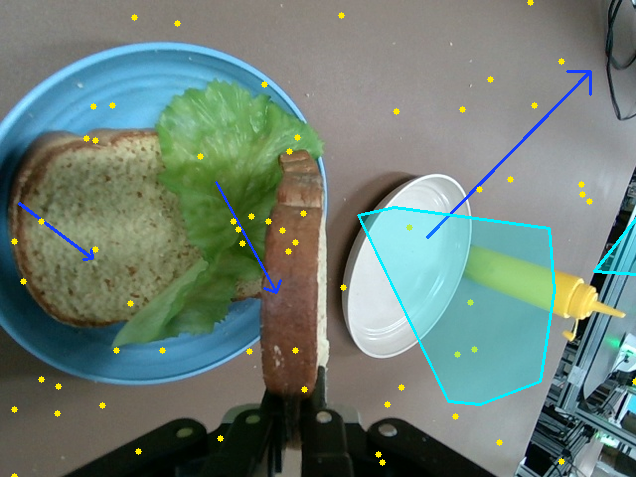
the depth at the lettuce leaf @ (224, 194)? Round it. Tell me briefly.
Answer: Roughly 21 cm from the viewpoint.
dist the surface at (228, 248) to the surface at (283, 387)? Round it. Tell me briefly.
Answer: I'd say 12 cm.
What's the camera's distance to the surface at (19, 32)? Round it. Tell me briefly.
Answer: I'd say 17 cm.
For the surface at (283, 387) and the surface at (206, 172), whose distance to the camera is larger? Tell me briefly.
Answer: the surface at (206, 172)
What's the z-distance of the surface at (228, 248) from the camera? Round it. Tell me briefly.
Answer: Around 23 cm.
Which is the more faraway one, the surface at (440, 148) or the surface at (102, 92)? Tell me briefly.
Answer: The surface at (440, 148) is further away.
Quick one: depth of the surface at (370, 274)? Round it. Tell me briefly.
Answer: That's 39 cm.
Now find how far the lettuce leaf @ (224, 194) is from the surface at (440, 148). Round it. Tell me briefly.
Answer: Straight line: 28 cm.
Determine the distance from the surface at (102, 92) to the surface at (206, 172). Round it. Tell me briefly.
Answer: Close to 6 cm.
